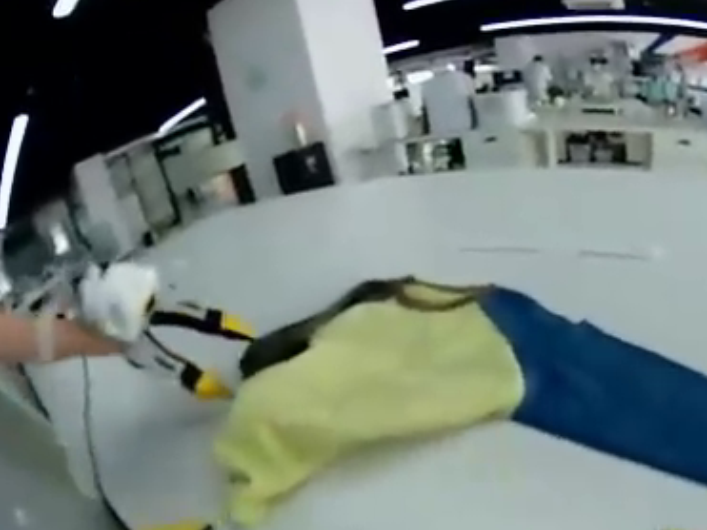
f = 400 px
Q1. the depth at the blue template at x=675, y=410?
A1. about 21.8 cm

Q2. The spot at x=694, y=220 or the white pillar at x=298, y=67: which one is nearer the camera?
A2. the spot at x=694, y=220

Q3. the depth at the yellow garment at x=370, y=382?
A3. about 34.6 cm

